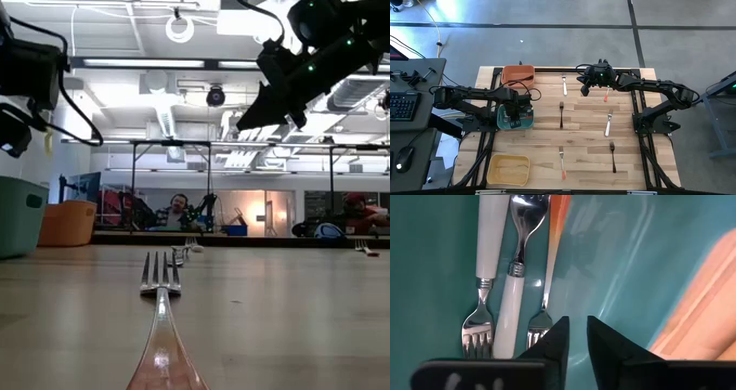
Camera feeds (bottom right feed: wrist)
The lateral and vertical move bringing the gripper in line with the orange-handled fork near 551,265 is 2.0 centimetres left and 3.0 centimetres up.
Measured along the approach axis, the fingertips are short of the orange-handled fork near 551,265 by 3.7 centimetres.
